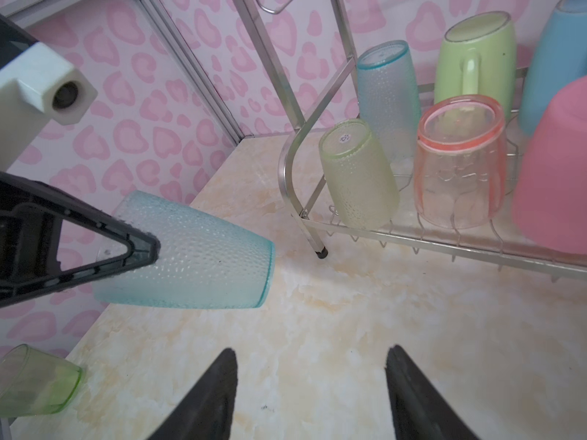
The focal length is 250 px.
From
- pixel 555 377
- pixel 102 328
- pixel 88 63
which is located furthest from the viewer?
pixel 88 63

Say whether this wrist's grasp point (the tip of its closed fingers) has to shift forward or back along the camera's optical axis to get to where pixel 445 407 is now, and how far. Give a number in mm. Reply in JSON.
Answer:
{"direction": "back", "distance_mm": 33}

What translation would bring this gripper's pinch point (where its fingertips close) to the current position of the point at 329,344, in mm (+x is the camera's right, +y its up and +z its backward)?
(37, -81, -182)

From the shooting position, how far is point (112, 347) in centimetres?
44.3

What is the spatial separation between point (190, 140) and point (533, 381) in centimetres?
77.4

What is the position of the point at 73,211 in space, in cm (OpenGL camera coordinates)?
(-12.6, 0.5, -15.1)

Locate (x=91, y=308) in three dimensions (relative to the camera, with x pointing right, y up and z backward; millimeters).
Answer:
(-448, -187, -581)

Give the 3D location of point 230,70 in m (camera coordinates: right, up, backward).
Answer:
(-0.152, 0.347, -0.623)

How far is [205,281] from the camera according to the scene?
184 mm

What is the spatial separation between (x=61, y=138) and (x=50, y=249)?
0.49 metres

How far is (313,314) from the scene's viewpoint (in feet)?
1.01

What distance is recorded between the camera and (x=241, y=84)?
63.9cm

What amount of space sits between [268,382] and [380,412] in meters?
0.13

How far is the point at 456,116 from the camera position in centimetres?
19.9

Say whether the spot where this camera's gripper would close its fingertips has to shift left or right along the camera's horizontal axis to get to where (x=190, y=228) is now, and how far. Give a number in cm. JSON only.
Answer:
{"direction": "left", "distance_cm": 8.0}

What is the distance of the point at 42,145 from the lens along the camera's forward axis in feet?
1.62

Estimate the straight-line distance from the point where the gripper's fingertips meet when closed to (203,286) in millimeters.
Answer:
114

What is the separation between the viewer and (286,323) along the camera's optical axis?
0.32 metres

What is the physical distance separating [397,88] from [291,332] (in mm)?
295

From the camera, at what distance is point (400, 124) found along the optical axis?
0.29 meters

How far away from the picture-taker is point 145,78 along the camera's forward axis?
0.60 meters

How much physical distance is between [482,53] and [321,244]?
0.26 m

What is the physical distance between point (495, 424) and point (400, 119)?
11.14 inches

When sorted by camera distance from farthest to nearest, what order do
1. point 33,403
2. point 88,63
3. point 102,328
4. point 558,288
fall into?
point 88,63, point 102,328, point 33,403, point 558,288

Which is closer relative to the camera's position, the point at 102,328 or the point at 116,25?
the point at 102,328

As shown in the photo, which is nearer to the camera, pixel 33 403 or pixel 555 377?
pixel 555 377

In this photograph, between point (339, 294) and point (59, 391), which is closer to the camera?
point (339, 294)
